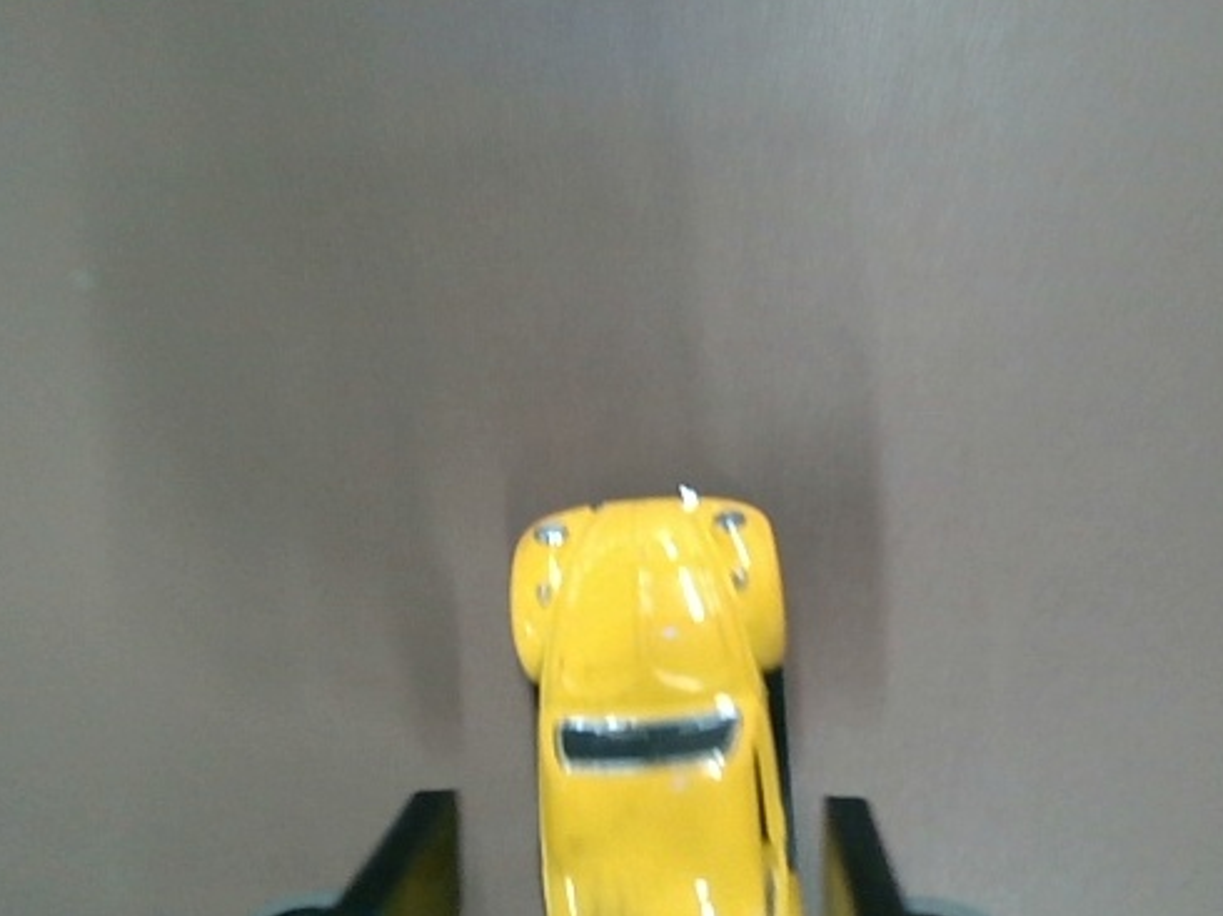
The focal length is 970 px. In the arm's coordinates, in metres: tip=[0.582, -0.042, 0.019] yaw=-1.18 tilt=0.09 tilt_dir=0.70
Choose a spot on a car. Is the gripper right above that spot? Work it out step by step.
Car: pixel (652, 787)
Spot straight below the gripper: (646, 842)
Gap right in the image ≈ 0.003 m
Gap up in the image ≈ 0.017 m
Image right, in the arm's axes = (cos(yaw), sin(yaw)) = (cos(-1.18), sin(-1.18)) = (0.381, -0.925)
Image up, in the arm's axes = (-sin(yaw), cos(yaw)) = (0.925, 0.381)
Move = gap right × image right + gap up × image up = 0.003 × (0.381, -0.925) + 0.017 × (0.925, 0.381) = (0.017, 0.004) m
New position = tip + move = (0.582, -0.042) + (0.017, 0.004) = (0.599, -0.038) m
Length of the move = √(0.017² + 0.004²) = 0.017 m
Lined up (within 0.02 m)? 0.017 < 0.02, so yes
